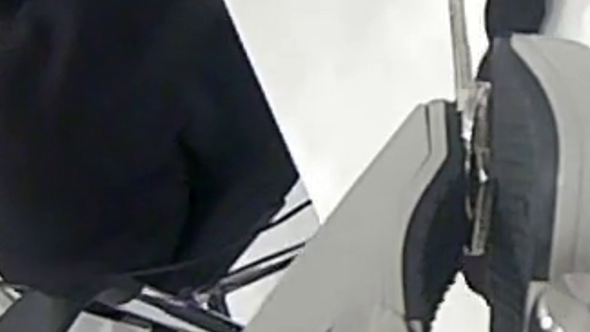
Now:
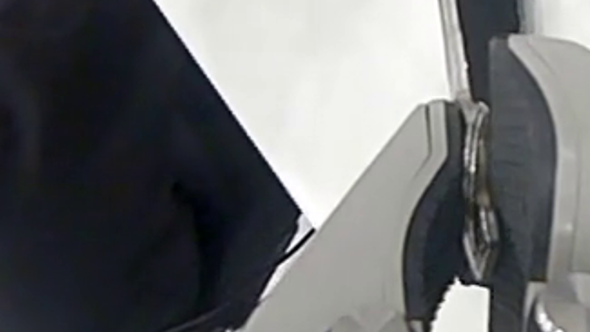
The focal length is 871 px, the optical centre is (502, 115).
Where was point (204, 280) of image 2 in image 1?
[186, 231]
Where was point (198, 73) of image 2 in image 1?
[225, 31]
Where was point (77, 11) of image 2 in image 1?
out of view
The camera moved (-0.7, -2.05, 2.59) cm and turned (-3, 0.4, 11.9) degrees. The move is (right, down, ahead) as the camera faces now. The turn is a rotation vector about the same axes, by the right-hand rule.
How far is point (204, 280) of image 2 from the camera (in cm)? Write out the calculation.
In image 1: (186, 231)
Lens distortion: small
Corrected for the turn = (186, 231) rotated by (3, -0.4, -11.9) degrees = (207, 248)
Parallax in y = 248 − 280 = -32 px
Pixels from centre = 248 − 115 = 133 px
Depth = (focal length × move down − pixels from centre × move ahead) ÷ parallax = (871 × (-2.05) − 133 × 2.59) ÷ (-32) = (-1785.55 − 344.47) ÷ (-32) = -2130.02 ÷ (-32) = 66.6 cm
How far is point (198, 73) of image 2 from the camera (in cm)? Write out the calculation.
In image 1: (225, 31)
Lens distortion: small
Corrected for the turn = (225, 31) rotated by (3, -0.4, -11.9) degrees = (201, 45)
Parallax in y = 45 − 73 = -28 px
Pixels from centre = 45 − 115 = -70 px
Depth = (focal length × move down − pixels from centre × move ahead) ÷ parallax = (871 × (-2.05) − (-70) × 2.59) ÷ (-28) = (-1785.55 − (-181.3)) ÷ (-28) = -1604.25 ÷ (-28) = 57.3 cm
